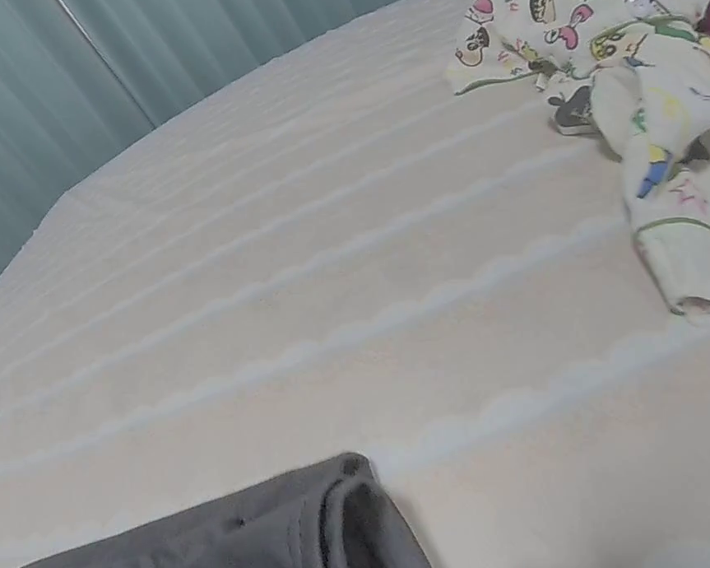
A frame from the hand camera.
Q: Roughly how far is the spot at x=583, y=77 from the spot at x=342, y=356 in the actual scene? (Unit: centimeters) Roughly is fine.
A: 25cm.
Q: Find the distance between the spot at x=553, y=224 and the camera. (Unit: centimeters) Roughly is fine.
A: 23cm.
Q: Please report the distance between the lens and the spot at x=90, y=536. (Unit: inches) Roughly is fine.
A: 7in.
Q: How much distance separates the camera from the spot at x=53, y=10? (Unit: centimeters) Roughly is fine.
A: 110cm.
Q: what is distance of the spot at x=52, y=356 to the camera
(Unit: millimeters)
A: 352mm.
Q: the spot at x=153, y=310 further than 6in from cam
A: Yes.
